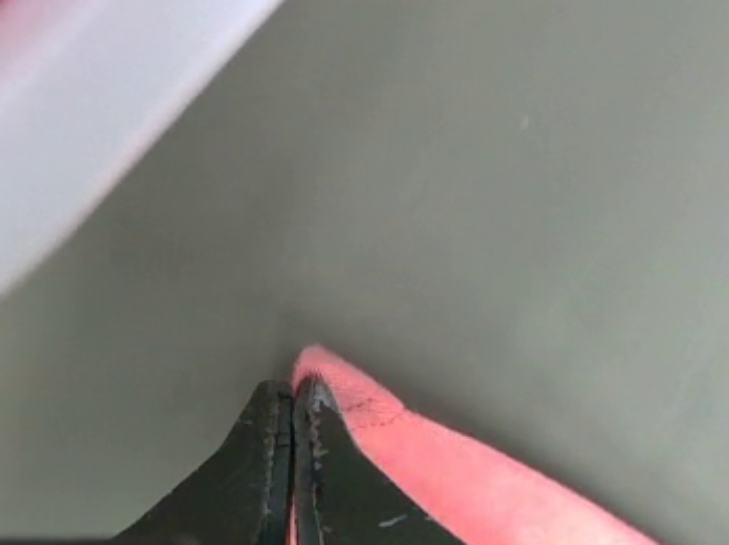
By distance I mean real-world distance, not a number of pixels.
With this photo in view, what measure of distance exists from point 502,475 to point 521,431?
0.011 m

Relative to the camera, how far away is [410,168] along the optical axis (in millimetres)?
174

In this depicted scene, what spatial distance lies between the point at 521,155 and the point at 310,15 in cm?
5.4

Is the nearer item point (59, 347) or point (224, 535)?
point (224, 535)

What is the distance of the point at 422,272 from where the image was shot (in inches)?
6.92

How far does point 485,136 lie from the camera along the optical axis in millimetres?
178

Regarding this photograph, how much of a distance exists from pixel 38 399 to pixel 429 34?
0.357ft

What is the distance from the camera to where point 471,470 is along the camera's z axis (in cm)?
17.7

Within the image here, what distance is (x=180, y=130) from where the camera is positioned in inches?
6.27

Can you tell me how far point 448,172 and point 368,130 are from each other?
0.019 metres

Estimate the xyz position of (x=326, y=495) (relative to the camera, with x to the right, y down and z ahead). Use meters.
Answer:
(-0.004, 0.025, 0.091)

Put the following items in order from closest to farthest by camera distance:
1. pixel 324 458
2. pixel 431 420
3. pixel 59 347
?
pixel 324 458, pixel 59 347, pixel 431 420

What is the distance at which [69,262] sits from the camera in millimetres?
154

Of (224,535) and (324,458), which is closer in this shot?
(224,535)

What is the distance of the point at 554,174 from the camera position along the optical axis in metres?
0.183

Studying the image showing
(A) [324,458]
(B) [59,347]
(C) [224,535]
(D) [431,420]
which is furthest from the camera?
(D) [431,420]

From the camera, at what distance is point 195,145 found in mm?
160

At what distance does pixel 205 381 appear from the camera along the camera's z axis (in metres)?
0.163

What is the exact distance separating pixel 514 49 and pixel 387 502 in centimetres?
11.9

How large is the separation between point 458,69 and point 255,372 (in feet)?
0.250

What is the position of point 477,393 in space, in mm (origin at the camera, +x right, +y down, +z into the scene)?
(24, 27, 181)

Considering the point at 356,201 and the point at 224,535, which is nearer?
the point at 224,535

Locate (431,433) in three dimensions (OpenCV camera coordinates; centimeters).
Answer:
(1.4, 3.4, 17.6)
